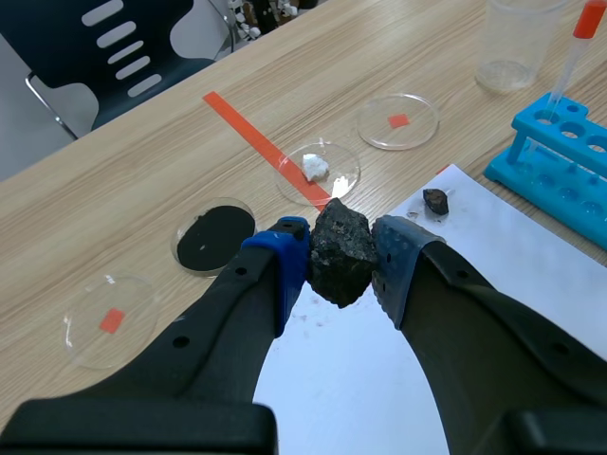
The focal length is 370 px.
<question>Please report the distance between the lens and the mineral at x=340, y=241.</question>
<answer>14.1 cm</answer>
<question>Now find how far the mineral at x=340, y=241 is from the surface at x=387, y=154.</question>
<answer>28.9 cm</answer>
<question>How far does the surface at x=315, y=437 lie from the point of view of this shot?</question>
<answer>26.5 cm</answer>
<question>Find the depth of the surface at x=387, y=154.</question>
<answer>40.6 cm</answer>
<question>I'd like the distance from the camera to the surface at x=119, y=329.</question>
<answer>34.0 cm</answer>
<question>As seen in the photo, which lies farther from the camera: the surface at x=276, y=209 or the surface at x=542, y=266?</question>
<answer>The surface at x=276, y=209</answer>
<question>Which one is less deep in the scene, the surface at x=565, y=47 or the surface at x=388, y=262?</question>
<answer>The surface at x=388, y=262</answer>
